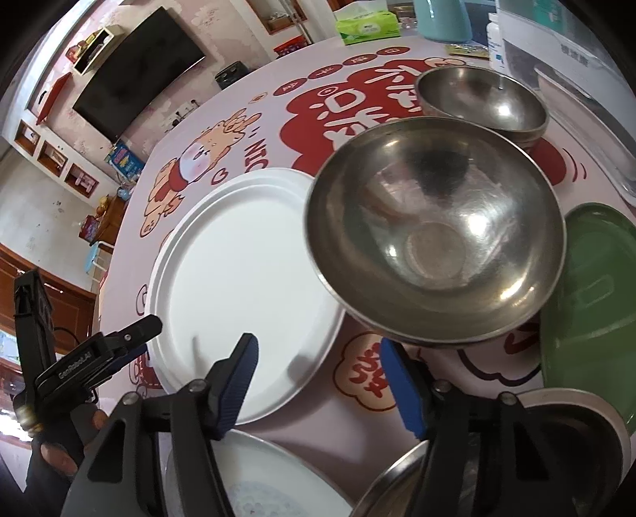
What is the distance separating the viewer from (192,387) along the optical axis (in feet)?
0.238

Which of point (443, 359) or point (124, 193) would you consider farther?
point (124, 193)

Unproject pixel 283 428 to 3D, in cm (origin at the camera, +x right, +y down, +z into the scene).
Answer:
(-2.4, 10.4, 14.0)

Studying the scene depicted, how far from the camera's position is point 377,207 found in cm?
11.5

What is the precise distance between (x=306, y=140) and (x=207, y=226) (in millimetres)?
145

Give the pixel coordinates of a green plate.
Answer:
(592, 302)

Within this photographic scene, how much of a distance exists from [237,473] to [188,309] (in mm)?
158

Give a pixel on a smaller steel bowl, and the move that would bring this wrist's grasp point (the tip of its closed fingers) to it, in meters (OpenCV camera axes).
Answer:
(481, 100), offset (0.133, -0.181, -0.001)

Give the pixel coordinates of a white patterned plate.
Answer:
(270, 481)

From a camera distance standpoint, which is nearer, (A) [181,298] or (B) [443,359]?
(B) [443,359]

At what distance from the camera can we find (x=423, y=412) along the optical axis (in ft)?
0.215

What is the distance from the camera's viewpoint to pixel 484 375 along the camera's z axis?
0.107 m

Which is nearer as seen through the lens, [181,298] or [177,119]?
[181,298]

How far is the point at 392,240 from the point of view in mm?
117

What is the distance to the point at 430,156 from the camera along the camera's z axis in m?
0.108

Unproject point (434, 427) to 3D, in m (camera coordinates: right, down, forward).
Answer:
(0.035, 0.047, 0.058)

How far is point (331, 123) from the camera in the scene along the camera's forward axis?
237mm

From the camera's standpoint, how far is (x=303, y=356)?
14.1 centimetres

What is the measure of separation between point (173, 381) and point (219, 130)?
40.4cm

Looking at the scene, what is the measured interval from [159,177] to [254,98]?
255 millimetres
